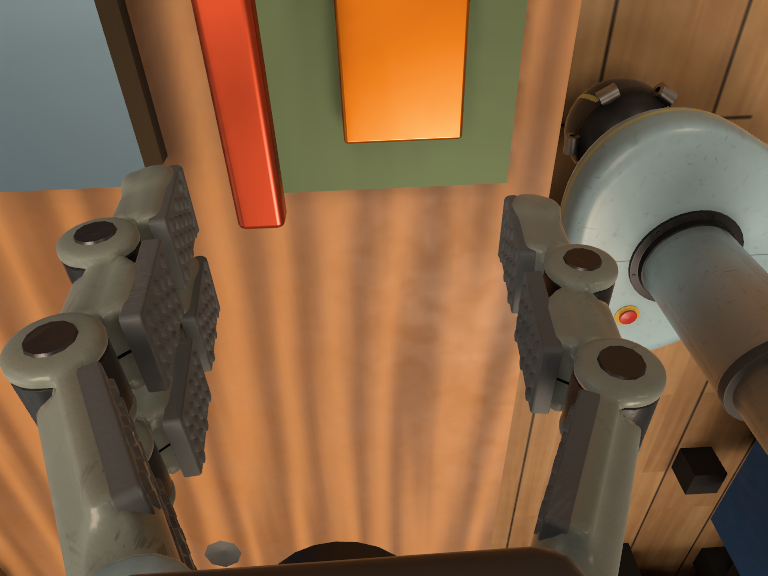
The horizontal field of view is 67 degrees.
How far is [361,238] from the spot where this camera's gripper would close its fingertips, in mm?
218

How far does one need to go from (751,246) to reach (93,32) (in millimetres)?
1098

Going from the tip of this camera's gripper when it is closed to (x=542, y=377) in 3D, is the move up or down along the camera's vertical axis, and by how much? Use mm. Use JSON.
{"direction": "down", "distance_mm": 27}

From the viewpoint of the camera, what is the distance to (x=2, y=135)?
27.6 centimetres

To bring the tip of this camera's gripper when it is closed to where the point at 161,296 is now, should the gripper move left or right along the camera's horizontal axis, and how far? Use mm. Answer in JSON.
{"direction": "left", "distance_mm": 33}

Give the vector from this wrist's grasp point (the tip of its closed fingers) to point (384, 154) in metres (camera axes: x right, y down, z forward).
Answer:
(0.008, -0.063, 0.170)

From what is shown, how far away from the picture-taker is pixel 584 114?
39.47 inches

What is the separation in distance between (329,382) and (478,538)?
27.5 centimetres

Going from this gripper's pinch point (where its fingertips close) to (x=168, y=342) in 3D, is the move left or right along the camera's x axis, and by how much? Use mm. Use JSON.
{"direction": "left", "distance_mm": 32}

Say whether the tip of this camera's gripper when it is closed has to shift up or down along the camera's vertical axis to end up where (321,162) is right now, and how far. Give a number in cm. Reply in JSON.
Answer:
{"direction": "up", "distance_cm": 5.9}

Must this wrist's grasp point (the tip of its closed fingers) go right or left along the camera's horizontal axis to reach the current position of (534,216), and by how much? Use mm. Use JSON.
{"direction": "right", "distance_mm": 43}

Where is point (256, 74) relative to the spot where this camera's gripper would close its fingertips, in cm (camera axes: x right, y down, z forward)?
(-3.3, -5.8, 3.9)

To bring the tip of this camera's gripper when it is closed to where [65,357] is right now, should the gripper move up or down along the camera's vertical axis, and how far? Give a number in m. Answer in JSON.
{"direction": "down", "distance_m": 0.020}

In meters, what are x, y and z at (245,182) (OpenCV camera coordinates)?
(-0.050, -0.038, 0.206)

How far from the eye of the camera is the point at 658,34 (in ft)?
3.431

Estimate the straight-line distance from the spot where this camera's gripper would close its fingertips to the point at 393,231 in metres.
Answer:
0.216

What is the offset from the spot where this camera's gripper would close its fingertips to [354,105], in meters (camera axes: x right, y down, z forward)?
(-0.007, -0.078, 0.134)

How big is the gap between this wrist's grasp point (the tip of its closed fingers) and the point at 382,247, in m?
0.222

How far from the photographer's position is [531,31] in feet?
0.953

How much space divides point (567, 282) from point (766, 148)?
3.341 feet
